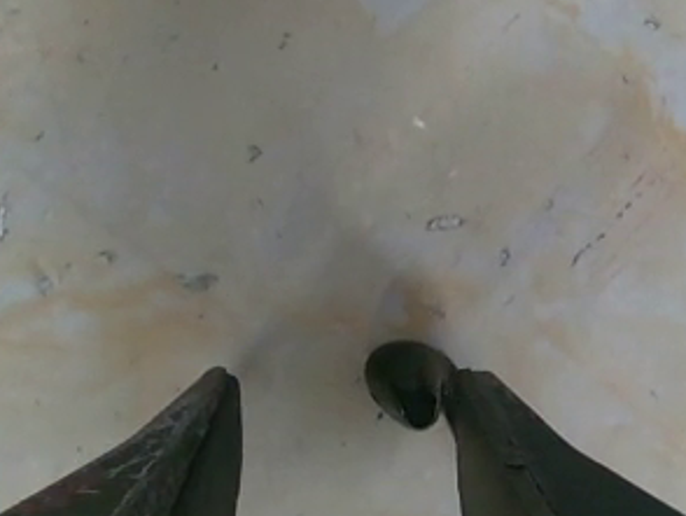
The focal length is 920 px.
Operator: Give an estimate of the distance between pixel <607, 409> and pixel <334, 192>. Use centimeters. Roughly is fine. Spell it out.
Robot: Seven centimetres
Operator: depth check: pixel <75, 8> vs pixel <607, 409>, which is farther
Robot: Pixel <607, 409>
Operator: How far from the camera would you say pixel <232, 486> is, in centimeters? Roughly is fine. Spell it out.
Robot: Thirteen centimetres
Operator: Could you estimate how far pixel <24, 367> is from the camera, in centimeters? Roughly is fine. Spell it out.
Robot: Fifteen centimetres
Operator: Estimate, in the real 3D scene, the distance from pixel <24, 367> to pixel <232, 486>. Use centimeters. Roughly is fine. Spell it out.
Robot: Four centimetres
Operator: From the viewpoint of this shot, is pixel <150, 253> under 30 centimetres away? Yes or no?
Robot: Yes
